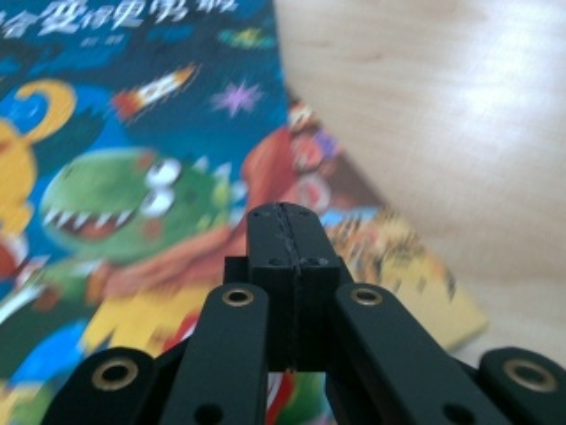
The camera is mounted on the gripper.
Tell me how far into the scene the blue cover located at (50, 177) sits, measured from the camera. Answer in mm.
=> Maybe 143 mm.
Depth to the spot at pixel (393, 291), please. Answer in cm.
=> About 12.7 cm from the camera.
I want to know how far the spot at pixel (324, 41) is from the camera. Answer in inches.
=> The depth is 9.5 in.
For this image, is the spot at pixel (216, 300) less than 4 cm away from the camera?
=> No
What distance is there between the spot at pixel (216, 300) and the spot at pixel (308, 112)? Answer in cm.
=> Estimated: 12.5 cm.
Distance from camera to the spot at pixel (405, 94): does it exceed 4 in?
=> Yes
